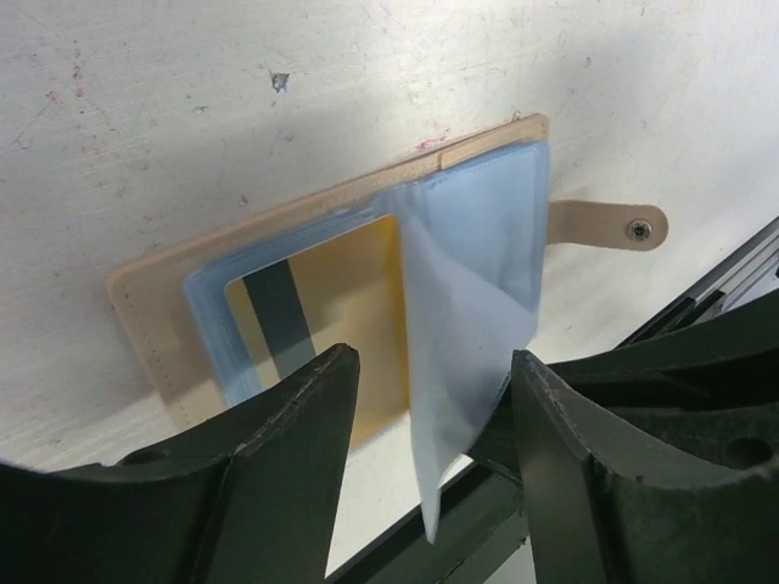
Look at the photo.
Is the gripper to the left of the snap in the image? Yes
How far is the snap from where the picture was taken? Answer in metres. Approx. 0.227 m
